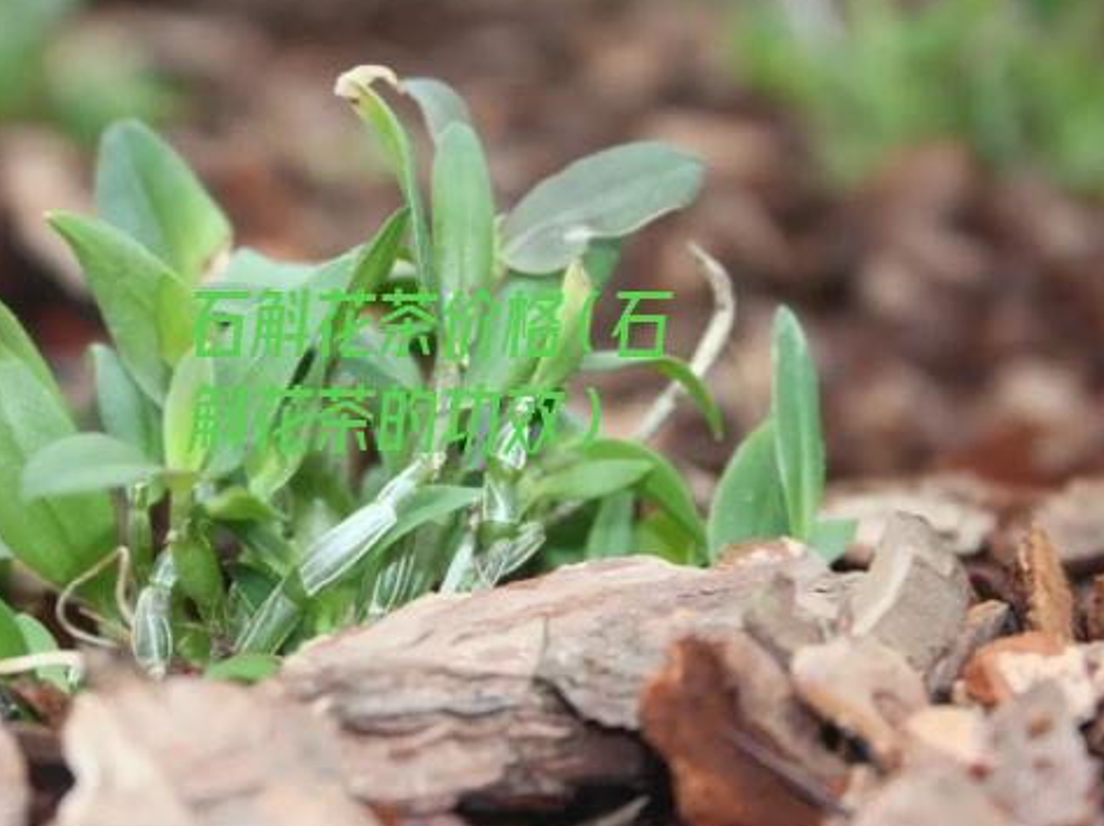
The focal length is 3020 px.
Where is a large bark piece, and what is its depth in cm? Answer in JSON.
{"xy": [507, 684], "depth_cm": 34.0}
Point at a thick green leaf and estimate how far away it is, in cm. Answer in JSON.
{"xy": [10, 449], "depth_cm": 37.1}
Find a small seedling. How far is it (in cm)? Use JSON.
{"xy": [295, 383], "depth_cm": 38.2}
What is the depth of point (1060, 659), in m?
0.35
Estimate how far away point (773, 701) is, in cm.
33.4
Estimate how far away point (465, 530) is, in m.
0.38
